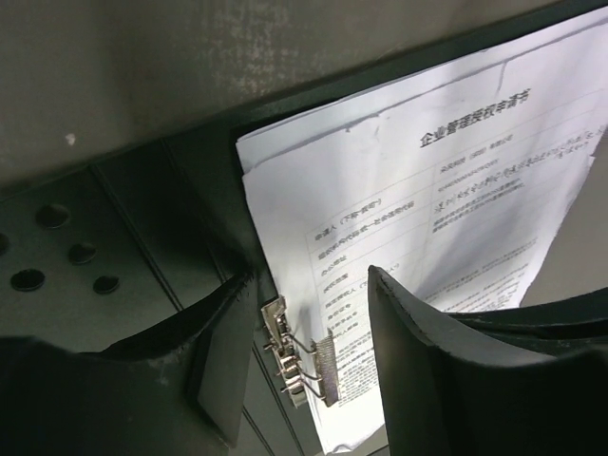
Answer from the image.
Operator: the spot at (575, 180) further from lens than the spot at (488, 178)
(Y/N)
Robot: Y.
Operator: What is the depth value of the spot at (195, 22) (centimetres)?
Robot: Approx. 9.3 cm.
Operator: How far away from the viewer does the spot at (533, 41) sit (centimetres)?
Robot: Approx. 14.9 cm.
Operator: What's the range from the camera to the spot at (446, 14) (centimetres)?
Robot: Approx. 12.5 cm.
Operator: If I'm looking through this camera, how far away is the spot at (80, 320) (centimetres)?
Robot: Approx. 12.5 cm.
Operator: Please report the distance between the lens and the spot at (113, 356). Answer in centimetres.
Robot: Approx. 6.5 cm.
